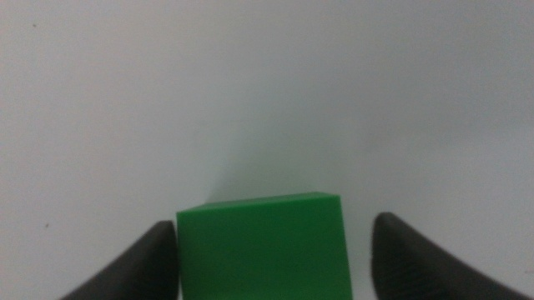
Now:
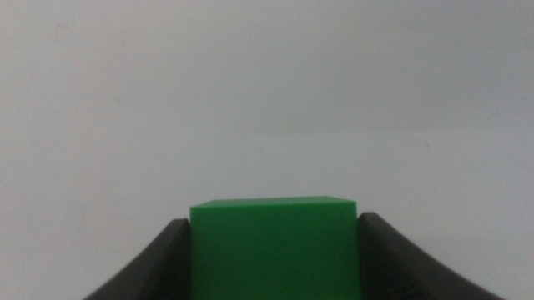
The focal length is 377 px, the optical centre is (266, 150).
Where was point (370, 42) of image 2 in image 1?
[445, 94]
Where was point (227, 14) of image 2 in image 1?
[225, 59]
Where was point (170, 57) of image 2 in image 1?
[141, 131]
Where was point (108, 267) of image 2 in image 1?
out of view
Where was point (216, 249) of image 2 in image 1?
moved
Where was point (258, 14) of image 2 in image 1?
[272, 57]
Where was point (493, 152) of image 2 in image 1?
out of view
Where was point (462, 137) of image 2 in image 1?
out of view
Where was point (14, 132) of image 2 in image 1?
out of view
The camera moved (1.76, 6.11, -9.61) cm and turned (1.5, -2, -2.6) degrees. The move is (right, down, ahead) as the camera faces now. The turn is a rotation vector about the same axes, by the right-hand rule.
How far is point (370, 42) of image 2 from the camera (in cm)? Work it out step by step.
In image 1: (445, 94)
Lens distortion: small
With the camera's turn undone = (445, 94) rotated by (-1.5, 2, 2.6) degrees = (463, 112)
Shift in x = 463 - 370 = 93 px
Pixels from centre = 463 - 266 = 197 px
Depth = (focal length * move right - pixels from centre * move ahead) / shift = (377 * 1.76 - 197 * (-9.61)) / 93 = (663.52 - (-1893.17)) / 93 = 2556.69 / 93 = 27.5 cm
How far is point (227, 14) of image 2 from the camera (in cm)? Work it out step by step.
In image 1: (225, 59)
Lens distortion: small
With the camera's turn undone = (225, 59) rotated by (-1.5, 2, 2.6) degrees = (242, 68)
Shift in y = 68 - 14 = 54 px
Pixels from centre = 68 - 150 = -82 px
Depth = (focal length * move down - pixels from centre * move ahead) / shift = (377 * 6.11 - (-82) * (-9.61)) / 54 = (2303.47 - 788.02) / 54 = 1515.45 / 54 = 28.1 cm
